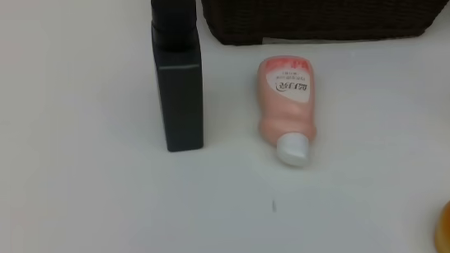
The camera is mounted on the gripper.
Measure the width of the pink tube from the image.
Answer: 48mm
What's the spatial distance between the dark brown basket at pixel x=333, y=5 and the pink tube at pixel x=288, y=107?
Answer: 125mm
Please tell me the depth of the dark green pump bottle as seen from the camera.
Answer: 375mm
